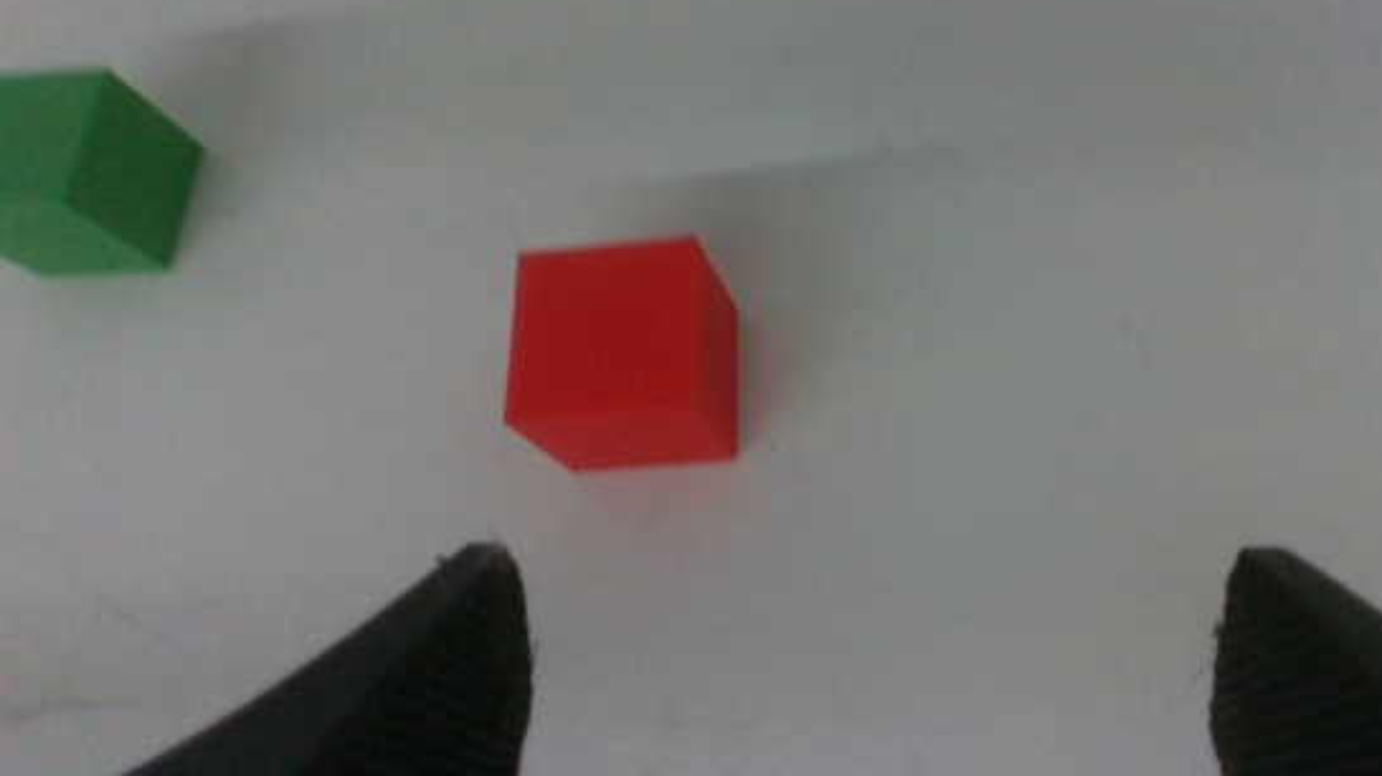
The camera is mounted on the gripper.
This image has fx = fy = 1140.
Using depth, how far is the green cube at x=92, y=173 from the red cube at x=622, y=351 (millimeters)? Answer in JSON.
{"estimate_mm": 197}
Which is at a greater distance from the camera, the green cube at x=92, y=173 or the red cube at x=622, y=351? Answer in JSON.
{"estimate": "green cube"}
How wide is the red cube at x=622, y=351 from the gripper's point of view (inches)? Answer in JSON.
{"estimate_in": 2.6}
